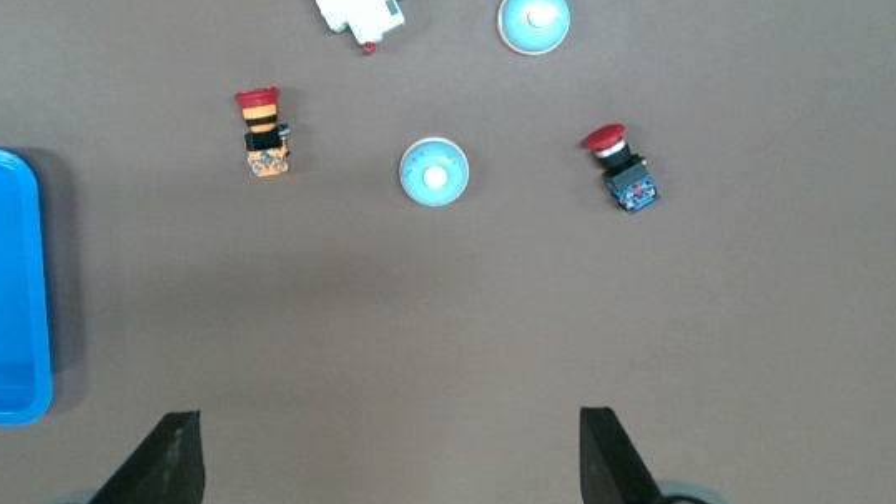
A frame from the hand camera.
- Relative to my fingertips, how far to the side is the glossy blue dome-shaped bell seen at (534, 10) (centimeters)?
= 10.1 to the right
- Question for the scene: gripper goes 60 centimetres ahead in its facing direction — is the glossy blue dome-shaped bell seen at (534, 10) still beyond it? Yes or no?
= no
- As seen by the hand camera, should the hand move up or down to line up on the glossy blue dome-shaped bell seen at (534, 10)?
= up
